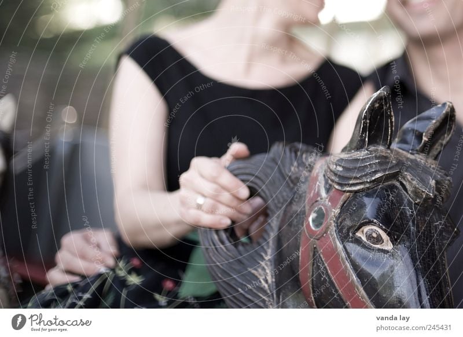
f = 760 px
(1) Tell me how wide the wooden carousel horse at 346,220 is.
Solution: ~10.0 in
(2) The black sleeveless dress at 204,135 width?
Solution: ~17.0 in
(3) Which is more close to camera, the wooden carousel horse at 346,220 or the black sleeveless dress at 204,135?
Solution: the wooden carousel horse
(4) Measure how far the wooden carousel horse at 346,220 and the black sleeveless dress at 204,135 are from each other.
Solution: ~11.8 in
